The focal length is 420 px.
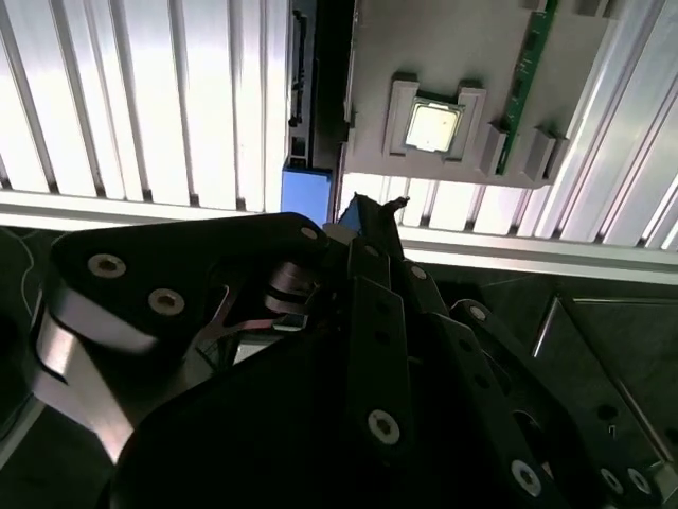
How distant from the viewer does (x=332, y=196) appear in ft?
0.587

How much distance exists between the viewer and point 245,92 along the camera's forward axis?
1.004ft

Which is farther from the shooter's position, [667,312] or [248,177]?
[667,312]

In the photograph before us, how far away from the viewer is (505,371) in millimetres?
105

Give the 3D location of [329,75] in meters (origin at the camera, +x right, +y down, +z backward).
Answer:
(-0.003, -0.065, -0.155)

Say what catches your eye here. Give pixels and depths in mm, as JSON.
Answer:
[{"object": "blue bracket", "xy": [308, 191], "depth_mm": 177}]

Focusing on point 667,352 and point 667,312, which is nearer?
point 667,312

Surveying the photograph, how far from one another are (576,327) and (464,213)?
3.170 feet

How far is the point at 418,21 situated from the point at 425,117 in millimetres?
60

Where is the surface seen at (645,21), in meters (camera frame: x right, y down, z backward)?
(0.204, -0.153, -0.275)

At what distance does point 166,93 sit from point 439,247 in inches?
10.04

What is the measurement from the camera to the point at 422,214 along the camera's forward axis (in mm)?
360

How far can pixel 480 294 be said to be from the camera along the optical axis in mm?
1402

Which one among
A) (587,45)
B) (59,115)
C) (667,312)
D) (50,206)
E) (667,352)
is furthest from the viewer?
(667,352)

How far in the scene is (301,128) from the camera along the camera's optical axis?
0.544 feet

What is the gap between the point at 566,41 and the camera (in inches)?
10.91

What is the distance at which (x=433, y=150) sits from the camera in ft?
1.008

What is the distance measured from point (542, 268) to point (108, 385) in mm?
391
